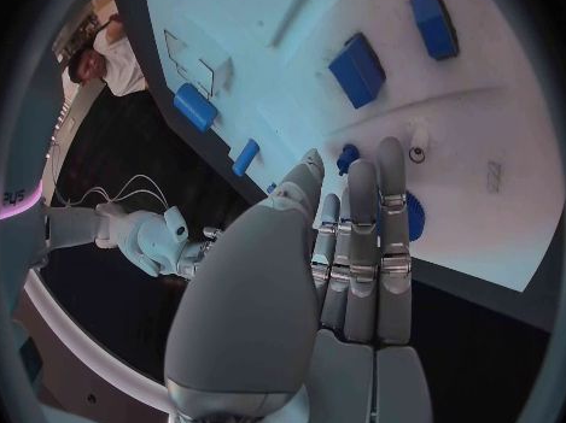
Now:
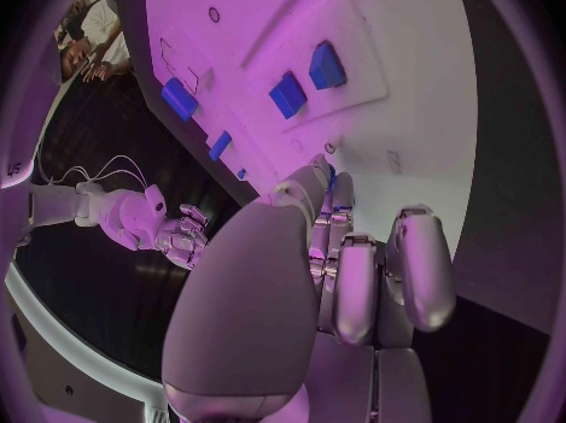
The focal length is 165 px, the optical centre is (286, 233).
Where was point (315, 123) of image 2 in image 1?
[389, 119]
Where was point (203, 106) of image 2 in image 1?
[222, 112]
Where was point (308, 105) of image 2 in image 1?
[387, 88]
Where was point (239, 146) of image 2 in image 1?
[269, 156]
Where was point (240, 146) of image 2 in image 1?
[271, 156]
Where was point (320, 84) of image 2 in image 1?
[440, 46]
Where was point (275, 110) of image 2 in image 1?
[328, 100]
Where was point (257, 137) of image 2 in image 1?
[294, 145]
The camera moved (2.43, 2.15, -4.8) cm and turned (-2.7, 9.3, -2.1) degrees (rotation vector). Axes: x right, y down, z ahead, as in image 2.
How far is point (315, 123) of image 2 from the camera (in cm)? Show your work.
In image 1: (389, 119)
Lens distortion: too large to triangulate
Estimated depth ≈ 13.2 cm
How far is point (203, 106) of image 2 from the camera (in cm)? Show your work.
In image 1: (222, 112)
Lens distortion: too large to triangulate
Estimated depth ≈ 21.8 cm
